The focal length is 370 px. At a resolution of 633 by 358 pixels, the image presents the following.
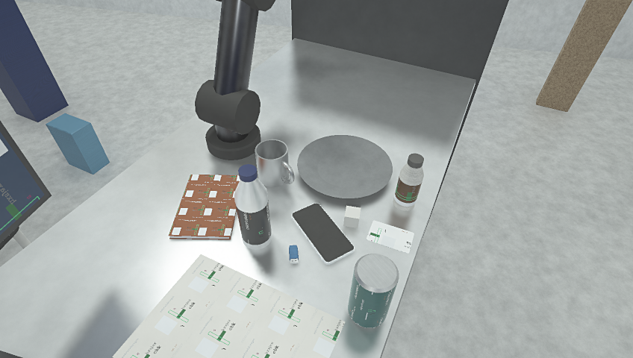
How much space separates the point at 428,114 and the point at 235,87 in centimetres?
55.5

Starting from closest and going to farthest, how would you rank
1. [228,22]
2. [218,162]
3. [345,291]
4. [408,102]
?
1. [345,291]
2. [228,22]
3. [218,162]
4. [408,102]

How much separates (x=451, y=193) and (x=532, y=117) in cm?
106.3

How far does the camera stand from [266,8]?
0.776 meters

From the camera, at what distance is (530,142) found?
2.355 metres

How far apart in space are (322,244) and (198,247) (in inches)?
9.44

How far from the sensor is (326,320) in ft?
2.013

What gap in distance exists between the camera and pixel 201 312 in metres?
0.618

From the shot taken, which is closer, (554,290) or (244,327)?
(244,327)

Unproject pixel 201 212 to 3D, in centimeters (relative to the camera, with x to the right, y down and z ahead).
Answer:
(-23.6, 6.8, 76.3)

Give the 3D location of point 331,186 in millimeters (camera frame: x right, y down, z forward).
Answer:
(34, 16, 832)

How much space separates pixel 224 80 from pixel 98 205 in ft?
1.233

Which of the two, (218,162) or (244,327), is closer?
(244,327)

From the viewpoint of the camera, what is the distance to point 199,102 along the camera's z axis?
0.833 metres

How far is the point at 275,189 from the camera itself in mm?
828

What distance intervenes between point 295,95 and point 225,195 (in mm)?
446

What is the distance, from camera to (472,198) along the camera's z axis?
6.538 feet

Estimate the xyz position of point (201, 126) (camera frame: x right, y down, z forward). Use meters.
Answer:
(-0.307, -0.141, 0.993)

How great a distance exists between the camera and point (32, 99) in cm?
231.2

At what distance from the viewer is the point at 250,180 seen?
604mm

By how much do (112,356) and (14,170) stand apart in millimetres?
311

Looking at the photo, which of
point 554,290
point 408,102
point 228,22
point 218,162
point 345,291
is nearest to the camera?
point 345,291
